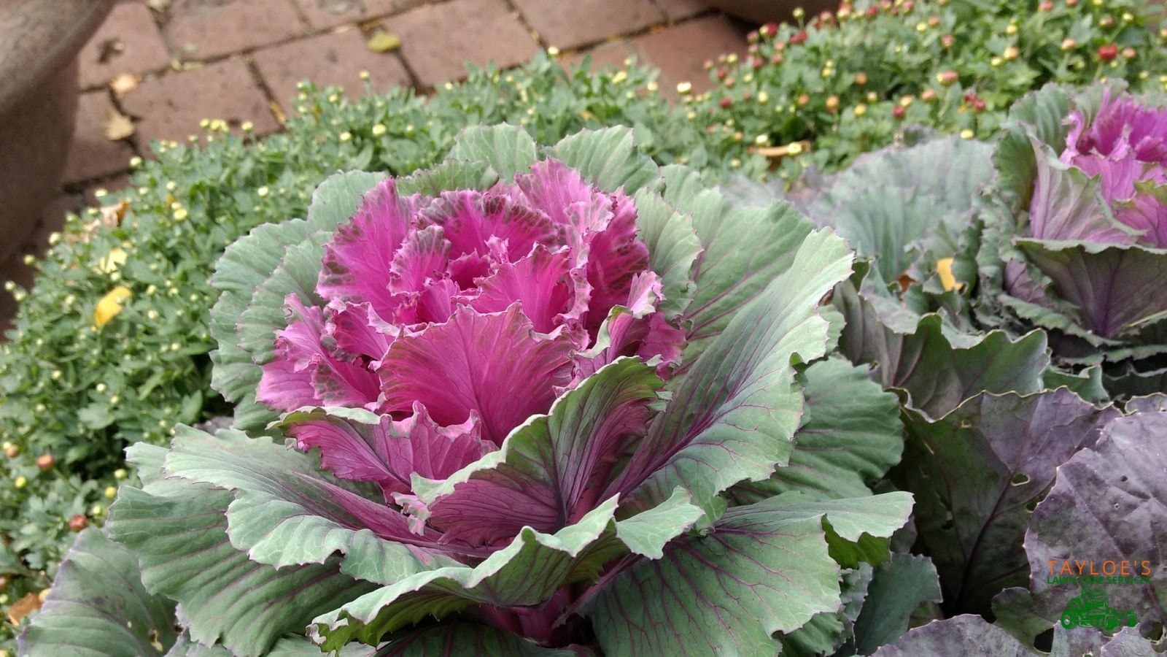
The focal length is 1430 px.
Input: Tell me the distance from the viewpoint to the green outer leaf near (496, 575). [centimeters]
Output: 55.1
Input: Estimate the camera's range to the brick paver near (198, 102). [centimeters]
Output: 166.1
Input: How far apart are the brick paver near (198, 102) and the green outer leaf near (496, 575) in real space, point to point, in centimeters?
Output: 123.8
